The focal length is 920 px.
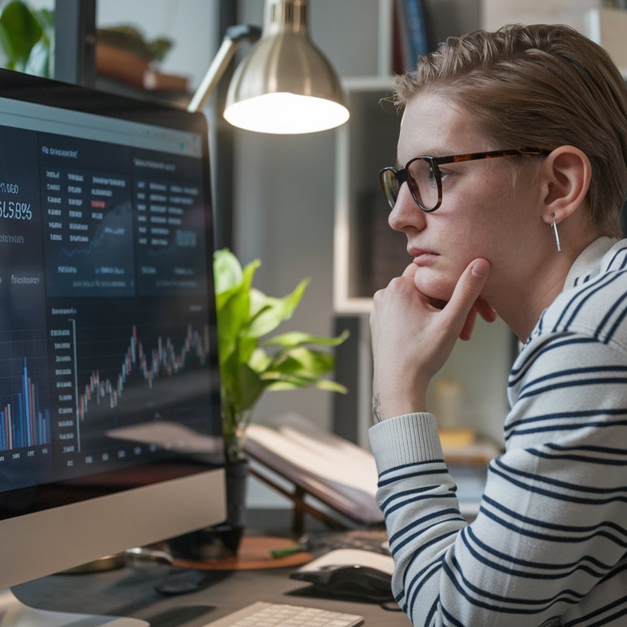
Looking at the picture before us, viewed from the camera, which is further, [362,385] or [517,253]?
[362,385]

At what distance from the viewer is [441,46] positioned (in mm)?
982

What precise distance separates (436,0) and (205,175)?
53.4 inches

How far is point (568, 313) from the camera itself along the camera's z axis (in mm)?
768

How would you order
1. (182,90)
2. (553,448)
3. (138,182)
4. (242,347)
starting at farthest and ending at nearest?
(182,90)
(242,347)
(138,182)
(553,448)

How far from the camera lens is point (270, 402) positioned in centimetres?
242

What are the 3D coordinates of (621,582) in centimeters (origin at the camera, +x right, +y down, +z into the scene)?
(26, 23, 79)

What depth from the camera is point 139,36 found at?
2.12 metres

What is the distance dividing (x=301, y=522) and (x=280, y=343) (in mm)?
301

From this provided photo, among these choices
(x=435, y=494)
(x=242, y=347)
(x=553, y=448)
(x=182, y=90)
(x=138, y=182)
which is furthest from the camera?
(x=182, y=90)

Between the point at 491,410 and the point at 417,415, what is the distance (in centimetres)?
146

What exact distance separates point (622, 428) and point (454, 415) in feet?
5.18

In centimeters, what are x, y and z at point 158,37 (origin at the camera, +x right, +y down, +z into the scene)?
(-39, -69, 231)

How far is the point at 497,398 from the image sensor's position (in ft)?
7.53

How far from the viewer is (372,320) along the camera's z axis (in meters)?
1.03

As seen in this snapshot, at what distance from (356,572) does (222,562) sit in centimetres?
26

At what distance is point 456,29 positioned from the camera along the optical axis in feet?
7.63

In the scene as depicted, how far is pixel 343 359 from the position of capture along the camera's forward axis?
2348 millimetres

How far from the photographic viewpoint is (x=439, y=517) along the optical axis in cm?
83

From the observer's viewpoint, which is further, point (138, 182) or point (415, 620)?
point (138, 182)

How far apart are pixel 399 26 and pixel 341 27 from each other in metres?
0.27

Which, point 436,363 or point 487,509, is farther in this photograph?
point 436,363

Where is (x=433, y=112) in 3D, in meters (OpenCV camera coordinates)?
(0.12, -0.20, 0.93)
